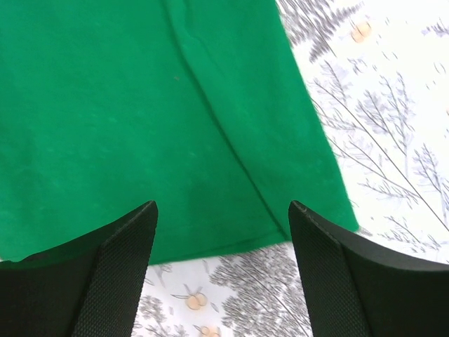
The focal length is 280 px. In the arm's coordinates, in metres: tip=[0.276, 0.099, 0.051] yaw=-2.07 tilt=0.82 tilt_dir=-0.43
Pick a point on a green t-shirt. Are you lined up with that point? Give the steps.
Green t-shirt: at (173, 103)
Where the gripper would land if it went straight down: (226, 196)
Error right in the image ≈ -0.037 m
Error up in the image ≈ 0.063 m
Image right, in the arm's axes = (cos(yaw), sin(yaw)) = (cos(-2.07), sin(-2.07)) = (-0.479, -0.878)
Image up, in the arm's axes = (-sin(yaw), cos(yaw)) = (0.878, -0.479)
Move = error right · image right + error up · image up = -0.037 · (-0.479, -0.878) + 0.063 · (0.878, -0.479) = (0.073, 0.002) m
New position = tip + move = (0.276, 0.099) + (0.073, 0.002) = (0.349, 0.101) m
Length of the move = √(0.073² + 0.002²) = 0.073 m
Lined up (within 0.02 m)? 0.073 ≥ 0.02, so no
